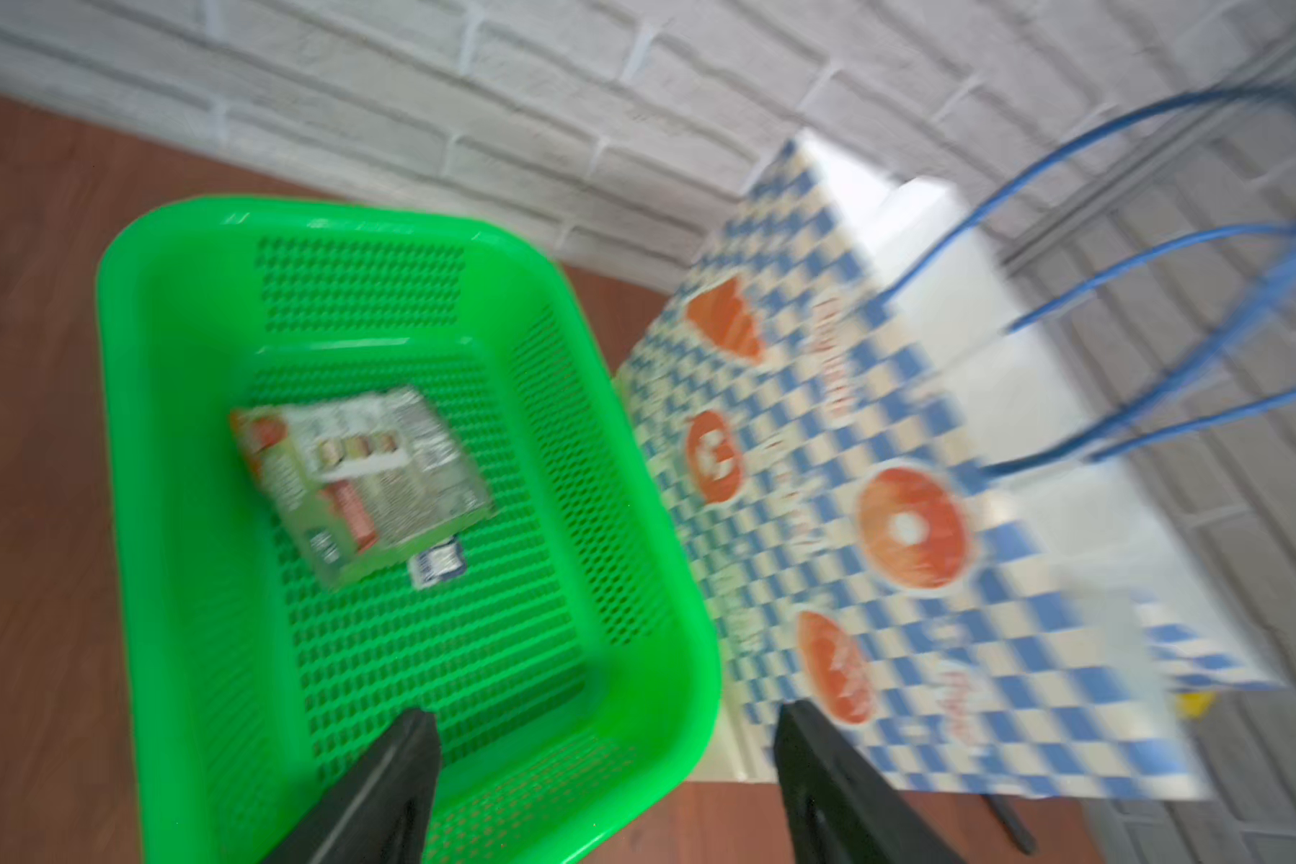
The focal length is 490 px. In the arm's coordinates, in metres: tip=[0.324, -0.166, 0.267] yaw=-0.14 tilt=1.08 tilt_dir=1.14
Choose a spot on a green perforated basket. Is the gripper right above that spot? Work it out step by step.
Green perforated basket: pixel (156, 522)
Spot straight below the gripper: (410, 742)
Gap right in the image ≈ -0.132 m
Gap up in the image ≈ 0.075 m
Image right, in the arm's axes = (cos(yaw), sin(yaw)) = (cos(-0.14), sin(-0.14)) = (0.990, -0.140)
Image up, in the arm's axes = (-sin(yaw), cos(yaw)) = (0.140, 0.990)
Move = gap right * image right + gap up * image up = -0.132 * (0.990, -0.140) + 0.075 * (0.140, 0.990) = (-0.120, 0.093) m
Target = tip + move = (0.324, -0.166) + (-0.120, 0.093) = (0.204, -0.073) m
Length of the move = sqrt((-0.120)^2 + 0.093^2) = 0.152 m
Lined up (within 0.02 m)? 0.152 >= 0.02, so no
